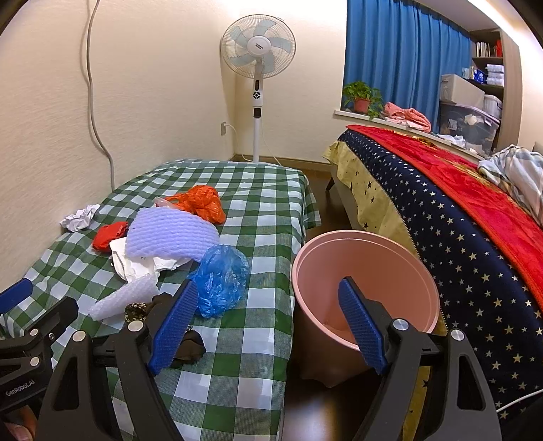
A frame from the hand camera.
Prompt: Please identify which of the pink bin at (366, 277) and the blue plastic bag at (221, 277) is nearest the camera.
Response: the blue plastic bag

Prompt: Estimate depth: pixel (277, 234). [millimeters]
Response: approximately 356mm

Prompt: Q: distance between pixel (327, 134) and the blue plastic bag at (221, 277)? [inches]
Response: approximately 61in

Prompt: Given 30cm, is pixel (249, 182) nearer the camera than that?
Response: nope

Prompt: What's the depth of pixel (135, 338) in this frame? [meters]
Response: approximately 0.06m

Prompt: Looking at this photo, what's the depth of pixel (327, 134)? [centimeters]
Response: approximately 152cm

